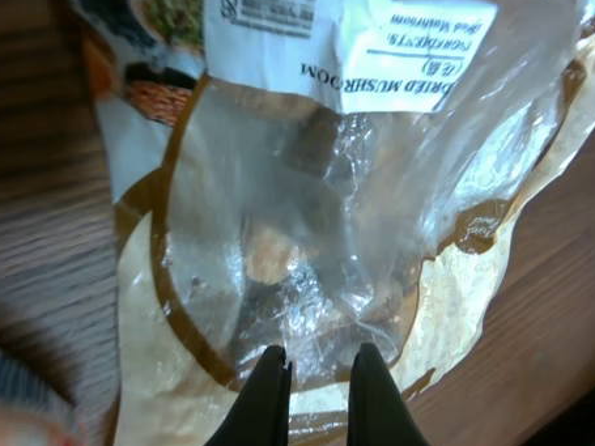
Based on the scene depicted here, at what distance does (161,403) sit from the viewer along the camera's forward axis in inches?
5.14

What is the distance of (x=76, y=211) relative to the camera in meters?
0.099

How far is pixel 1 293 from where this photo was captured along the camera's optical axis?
0.324 ft

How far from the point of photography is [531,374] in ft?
0.920

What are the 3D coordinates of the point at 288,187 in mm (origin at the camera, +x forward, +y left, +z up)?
(116, 2, 10)

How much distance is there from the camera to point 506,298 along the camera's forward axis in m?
0.220

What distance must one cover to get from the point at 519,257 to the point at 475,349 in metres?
0.056

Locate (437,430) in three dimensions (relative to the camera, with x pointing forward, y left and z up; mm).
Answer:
(244, -81, -120)

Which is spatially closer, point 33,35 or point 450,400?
point 33,35

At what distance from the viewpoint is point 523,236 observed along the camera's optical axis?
0.665 ft

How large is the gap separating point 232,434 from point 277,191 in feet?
0.217

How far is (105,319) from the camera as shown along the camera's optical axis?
114mm

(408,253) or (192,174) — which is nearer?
(192,174)

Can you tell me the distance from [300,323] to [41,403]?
72 millimetres

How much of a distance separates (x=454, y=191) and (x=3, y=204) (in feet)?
0.405

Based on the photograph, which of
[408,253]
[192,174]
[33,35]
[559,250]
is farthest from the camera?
[559,250]

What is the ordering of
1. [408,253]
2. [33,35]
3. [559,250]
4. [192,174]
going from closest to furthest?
1. [33,35]
2. [192,174]
3. [408,253]
4. [559,250]

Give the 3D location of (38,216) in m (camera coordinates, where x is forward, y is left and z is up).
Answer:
(0.096, 0.058, 0.001)

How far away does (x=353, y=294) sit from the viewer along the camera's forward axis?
137 mm

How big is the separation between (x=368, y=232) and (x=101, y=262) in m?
0.074

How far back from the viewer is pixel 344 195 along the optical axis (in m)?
0.121

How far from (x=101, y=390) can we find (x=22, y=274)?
0.144ft

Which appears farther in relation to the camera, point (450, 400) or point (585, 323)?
point (585, 323)
